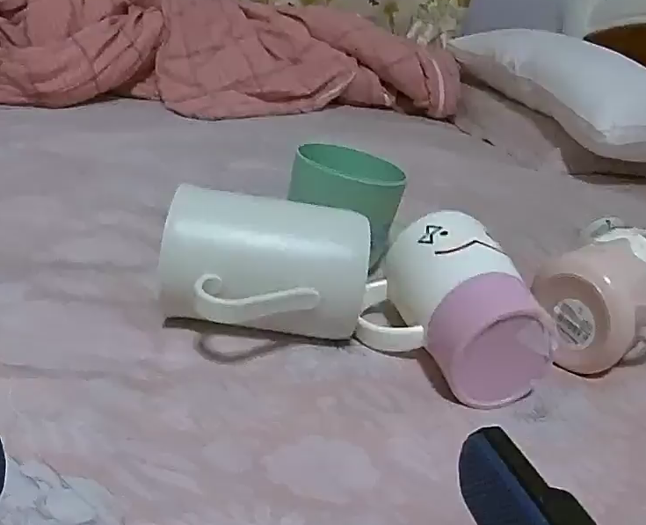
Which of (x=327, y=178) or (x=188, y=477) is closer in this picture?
(x=188, y=477)

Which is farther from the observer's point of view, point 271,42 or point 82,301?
point 271,42

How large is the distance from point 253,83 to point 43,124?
0.445 metres

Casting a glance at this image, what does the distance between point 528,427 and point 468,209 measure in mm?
417

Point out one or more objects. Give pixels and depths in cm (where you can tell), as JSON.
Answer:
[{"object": "pink cup", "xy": [596, 305], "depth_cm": 31.4}, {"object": "white pillow", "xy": [591, 90], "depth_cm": 89.0}, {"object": "white mug", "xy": [262, 261], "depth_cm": 28.2}, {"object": "crumpled pink quilt", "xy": [99, 46], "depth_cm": 91.2}, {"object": "green mug", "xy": [345, 195]}]

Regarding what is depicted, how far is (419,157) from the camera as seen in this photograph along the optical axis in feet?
2.776

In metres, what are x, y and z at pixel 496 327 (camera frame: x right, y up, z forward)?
(0.086, -0.031, 0.256)

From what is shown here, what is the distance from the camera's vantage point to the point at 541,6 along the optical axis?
4.735ft

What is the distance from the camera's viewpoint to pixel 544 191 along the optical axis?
2.664ft

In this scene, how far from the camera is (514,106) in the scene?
1151 millimetres

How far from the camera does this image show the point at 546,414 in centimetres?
27.1

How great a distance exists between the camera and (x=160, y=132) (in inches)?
30.37

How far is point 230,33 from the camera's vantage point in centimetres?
106.2

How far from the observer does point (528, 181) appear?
2.783 feet

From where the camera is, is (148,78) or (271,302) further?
(148,78)

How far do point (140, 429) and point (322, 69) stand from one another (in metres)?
1.038

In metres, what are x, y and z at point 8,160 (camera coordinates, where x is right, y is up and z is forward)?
(-0.367, 0.124, 0.552)

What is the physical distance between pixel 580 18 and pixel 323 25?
0.855 m
